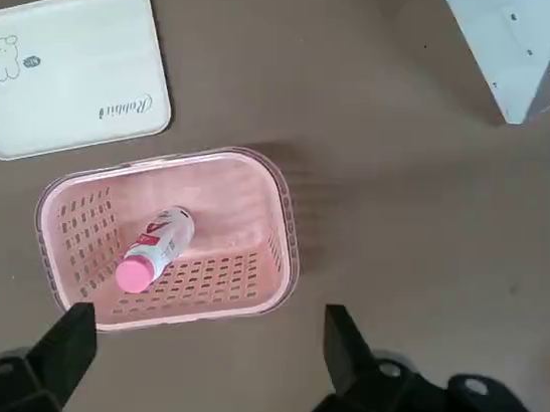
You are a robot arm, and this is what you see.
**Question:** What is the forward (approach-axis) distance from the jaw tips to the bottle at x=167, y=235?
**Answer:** 33.4 cm.

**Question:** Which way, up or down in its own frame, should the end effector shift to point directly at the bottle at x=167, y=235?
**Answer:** Down.

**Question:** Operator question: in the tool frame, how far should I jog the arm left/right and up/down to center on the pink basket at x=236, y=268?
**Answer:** Right 0.7 cm, down 12.3 cm.

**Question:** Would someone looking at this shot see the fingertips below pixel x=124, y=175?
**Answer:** Yes.

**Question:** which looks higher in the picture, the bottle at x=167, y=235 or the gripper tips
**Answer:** The bottle at x=167, y=235.

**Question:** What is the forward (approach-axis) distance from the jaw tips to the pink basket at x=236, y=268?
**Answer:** 39.5 cm.

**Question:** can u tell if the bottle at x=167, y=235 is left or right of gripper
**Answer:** Left.

